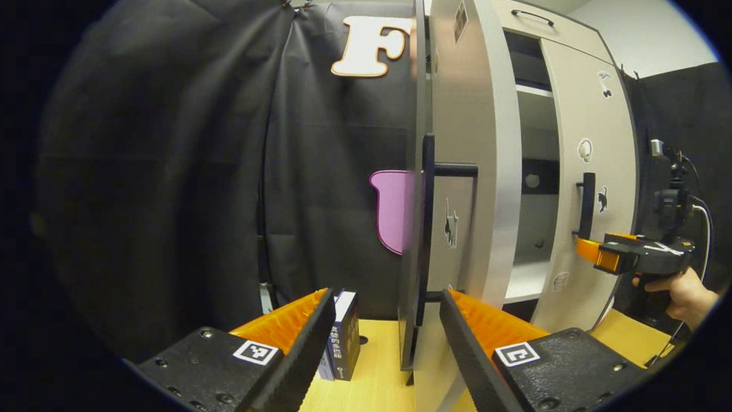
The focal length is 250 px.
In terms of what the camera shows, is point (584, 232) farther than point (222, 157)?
No

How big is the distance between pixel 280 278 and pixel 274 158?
42.9 cm

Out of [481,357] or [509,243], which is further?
[509,243]

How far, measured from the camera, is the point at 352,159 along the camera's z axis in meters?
0.714

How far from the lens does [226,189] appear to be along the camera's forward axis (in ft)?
1.820

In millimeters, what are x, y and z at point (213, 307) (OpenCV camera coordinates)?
(-418, 317, 505)

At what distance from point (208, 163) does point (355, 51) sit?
586mm

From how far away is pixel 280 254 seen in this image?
71.0cm

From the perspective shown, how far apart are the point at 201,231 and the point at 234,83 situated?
1.391ft

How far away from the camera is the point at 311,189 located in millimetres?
727

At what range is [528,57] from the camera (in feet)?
1.251

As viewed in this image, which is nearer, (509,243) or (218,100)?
(509,243)

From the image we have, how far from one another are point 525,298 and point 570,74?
1.701 ft

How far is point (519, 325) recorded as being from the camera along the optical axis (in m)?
0.084

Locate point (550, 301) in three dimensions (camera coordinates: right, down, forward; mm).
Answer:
(354, 228, 339)

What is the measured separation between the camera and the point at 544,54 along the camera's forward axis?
11.24 inches

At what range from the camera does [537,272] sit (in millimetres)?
461

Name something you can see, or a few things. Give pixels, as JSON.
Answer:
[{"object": "yellow worktop", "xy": [369, 402]}]
